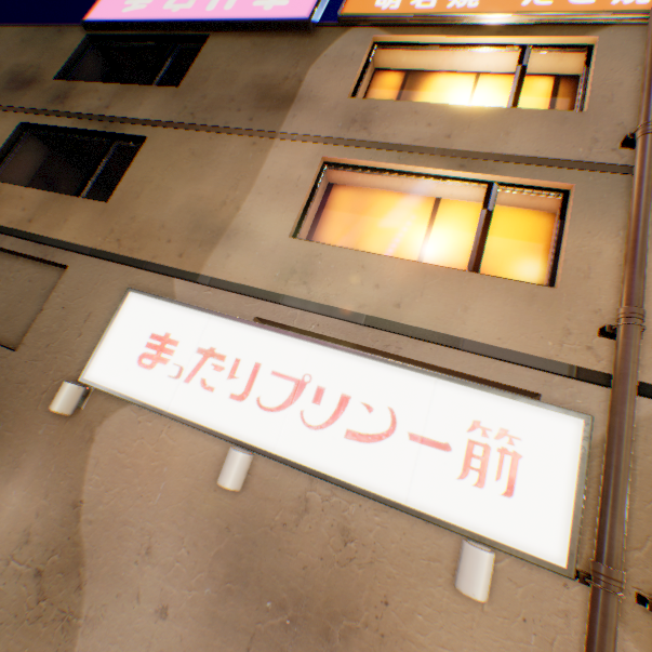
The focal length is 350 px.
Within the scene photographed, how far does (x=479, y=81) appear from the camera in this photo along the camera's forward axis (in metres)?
6.55

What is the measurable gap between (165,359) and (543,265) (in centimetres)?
555

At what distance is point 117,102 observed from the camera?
24.6 feet

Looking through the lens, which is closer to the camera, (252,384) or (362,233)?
(252,384)

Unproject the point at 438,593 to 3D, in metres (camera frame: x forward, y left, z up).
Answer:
(3.48, -1.13, -2.69)

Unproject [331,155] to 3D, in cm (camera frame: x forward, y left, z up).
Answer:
(581, -9, 286)

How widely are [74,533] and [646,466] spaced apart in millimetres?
6625

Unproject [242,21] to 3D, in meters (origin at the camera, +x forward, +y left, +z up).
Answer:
(7.28, 1.75, 6.40)

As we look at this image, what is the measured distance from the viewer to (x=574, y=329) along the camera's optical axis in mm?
4132

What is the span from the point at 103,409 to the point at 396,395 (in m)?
4.12

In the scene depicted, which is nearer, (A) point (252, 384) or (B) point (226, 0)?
(A) point (252, 384)

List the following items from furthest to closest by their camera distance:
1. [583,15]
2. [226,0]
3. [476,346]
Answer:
[226,0]
[583,15]
[476,346]

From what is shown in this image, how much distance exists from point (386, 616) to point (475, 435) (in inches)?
80.3

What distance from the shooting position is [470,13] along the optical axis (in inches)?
244

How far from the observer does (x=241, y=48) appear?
7.35m

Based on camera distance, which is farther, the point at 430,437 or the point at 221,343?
the point at 221,343

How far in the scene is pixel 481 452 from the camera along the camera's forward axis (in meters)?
3.65

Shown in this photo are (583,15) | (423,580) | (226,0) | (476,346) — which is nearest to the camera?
(423,580)

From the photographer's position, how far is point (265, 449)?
13.3ft

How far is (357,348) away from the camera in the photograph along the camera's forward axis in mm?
4783

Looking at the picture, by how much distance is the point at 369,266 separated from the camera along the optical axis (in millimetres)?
4939

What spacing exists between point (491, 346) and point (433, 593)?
8.94 ft

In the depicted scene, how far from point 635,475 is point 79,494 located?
6.51 meters
